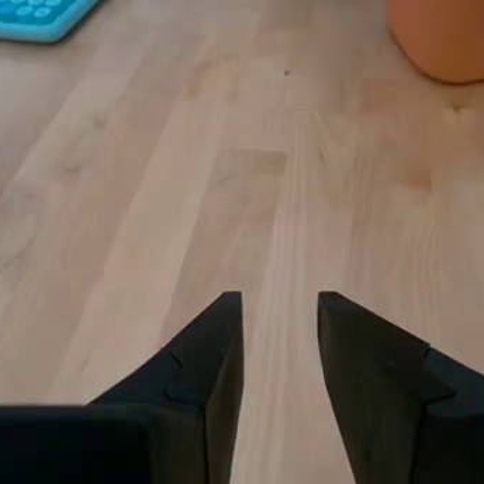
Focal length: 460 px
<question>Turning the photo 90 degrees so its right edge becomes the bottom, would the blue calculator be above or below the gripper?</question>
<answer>above</answer>
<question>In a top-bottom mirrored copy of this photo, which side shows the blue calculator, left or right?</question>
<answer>left</answer>
